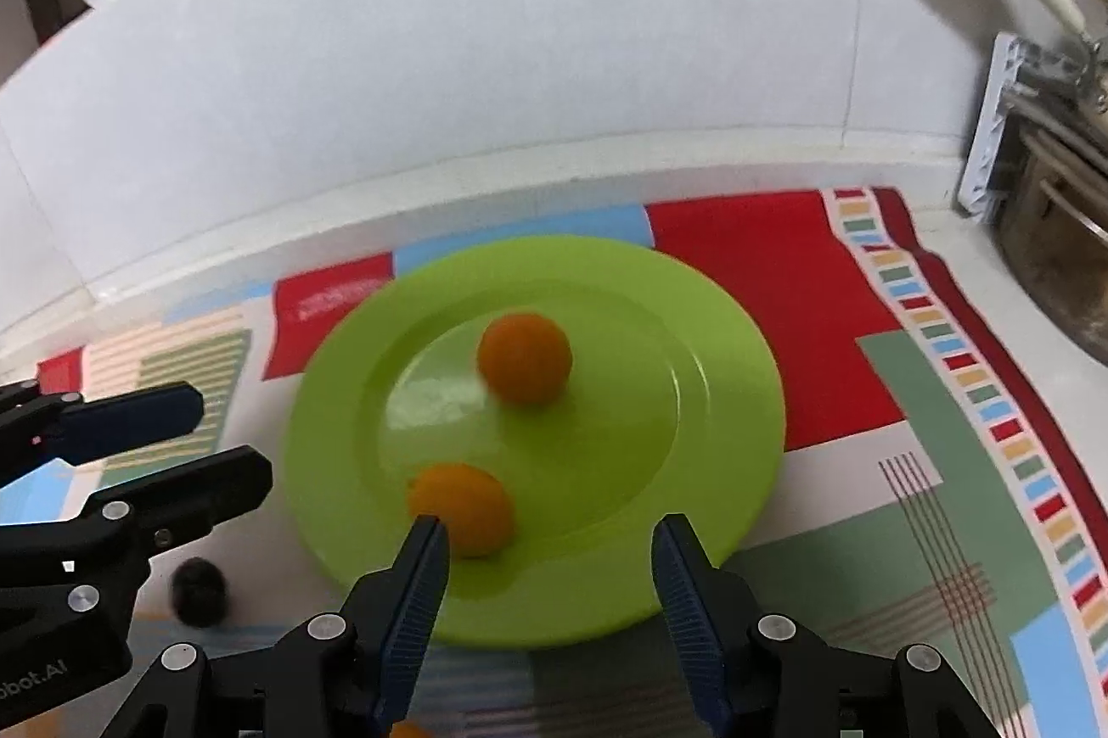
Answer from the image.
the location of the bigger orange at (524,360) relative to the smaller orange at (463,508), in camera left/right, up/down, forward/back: 18 millimeters right, 52 millimeters up and 47 millimeters forward
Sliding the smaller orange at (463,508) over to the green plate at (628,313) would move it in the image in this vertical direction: up.
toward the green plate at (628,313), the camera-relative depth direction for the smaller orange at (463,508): farther
